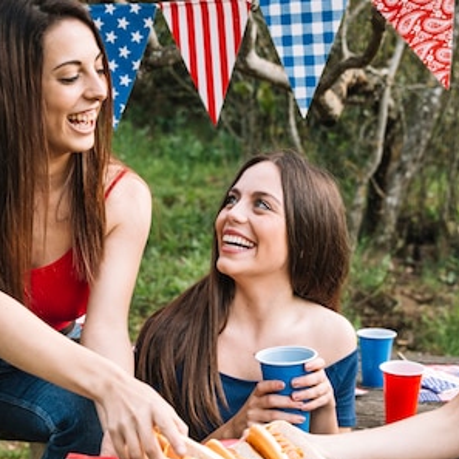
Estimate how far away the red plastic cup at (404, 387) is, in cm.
268.0
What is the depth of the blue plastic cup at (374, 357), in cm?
303.7
